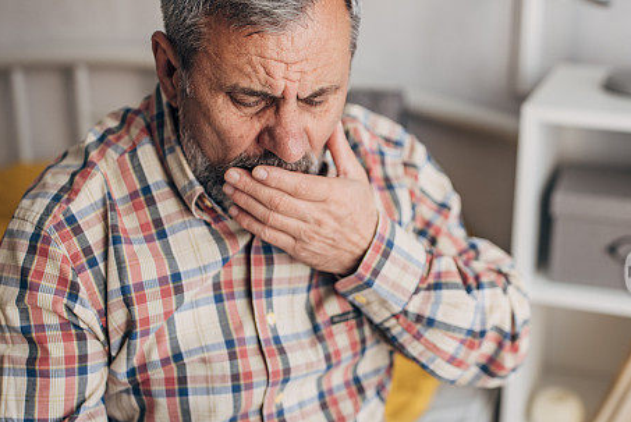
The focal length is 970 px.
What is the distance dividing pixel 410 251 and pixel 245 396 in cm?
23

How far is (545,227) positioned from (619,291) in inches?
7.4

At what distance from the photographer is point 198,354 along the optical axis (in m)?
1.00

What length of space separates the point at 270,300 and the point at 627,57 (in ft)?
3.10

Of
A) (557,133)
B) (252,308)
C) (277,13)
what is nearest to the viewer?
(277,13)

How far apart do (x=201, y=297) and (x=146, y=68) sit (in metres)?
1.14

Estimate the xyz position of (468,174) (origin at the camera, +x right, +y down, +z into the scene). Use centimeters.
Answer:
(29, -7, 184)

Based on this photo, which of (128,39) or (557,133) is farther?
(128,39)

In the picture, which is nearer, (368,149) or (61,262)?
(61,262)

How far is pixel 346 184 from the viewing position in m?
0.94

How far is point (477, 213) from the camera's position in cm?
184

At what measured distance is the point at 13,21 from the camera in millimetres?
2177

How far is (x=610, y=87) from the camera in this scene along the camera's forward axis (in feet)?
4.91

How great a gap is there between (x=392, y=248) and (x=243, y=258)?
159 mm

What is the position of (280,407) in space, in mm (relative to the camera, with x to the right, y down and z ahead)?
(-37, 209, 1024)

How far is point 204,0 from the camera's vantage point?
2.85 ft

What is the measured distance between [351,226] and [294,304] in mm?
135

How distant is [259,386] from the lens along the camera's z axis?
1.01 metres

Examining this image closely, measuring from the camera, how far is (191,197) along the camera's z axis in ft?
3.21

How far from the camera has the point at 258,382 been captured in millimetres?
1013

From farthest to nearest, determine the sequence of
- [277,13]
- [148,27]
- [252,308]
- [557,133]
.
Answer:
1. [148,27]
2. [557,133]
3. [252,308]
4. [277,13]

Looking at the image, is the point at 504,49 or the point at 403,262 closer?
the point at 403,262

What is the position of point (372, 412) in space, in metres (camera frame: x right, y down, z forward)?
(0.07, 0.24, 1.14)
